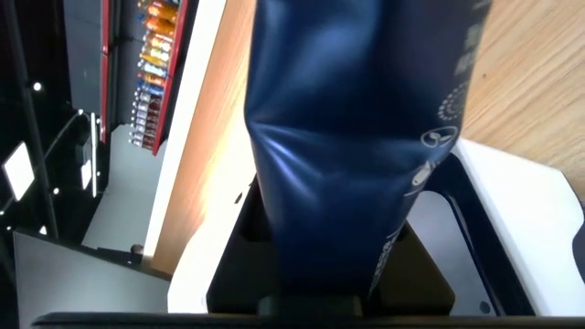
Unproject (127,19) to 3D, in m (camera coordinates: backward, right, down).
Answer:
(-1.708, -0.937, -0.827)

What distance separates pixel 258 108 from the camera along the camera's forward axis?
51 mm

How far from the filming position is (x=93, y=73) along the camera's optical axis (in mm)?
1919

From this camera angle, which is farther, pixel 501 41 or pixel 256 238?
pixel 501 41

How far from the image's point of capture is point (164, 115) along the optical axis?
2.05 metres

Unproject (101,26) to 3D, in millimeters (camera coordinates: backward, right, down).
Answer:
(-1673, -1066, -774)

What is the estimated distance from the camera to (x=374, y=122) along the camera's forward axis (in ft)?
0.16

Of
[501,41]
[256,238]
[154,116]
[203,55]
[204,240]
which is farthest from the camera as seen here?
[154,116]

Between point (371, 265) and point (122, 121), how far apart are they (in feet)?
8.12

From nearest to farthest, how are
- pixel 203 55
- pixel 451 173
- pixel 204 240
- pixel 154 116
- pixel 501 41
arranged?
1. pixel 451 173
2. pixel 501 41
3. pixel 203 55
4. pixel 204 240
5. pixel 154 116

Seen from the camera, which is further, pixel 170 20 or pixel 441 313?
pixel 170 20

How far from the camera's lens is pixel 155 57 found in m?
1.79

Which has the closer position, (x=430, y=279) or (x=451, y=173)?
(x=430, y=279)

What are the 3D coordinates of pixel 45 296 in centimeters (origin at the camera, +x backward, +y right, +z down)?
(-60.0, -49.3, 26.6)

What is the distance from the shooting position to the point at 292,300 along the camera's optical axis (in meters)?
0.07

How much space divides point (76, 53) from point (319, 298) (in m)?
2.33

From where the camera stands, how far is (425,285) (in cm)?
6.7

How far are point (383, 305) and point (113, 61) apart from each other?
7.148ft

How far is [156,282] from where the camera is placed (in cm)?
53.8

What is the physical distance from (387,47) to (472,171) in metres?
0.09

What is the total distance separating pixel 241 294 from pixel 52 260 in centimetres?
63.6

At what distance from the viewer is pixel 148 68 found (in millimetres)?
1834

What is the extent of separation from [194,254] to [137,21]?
1.82m
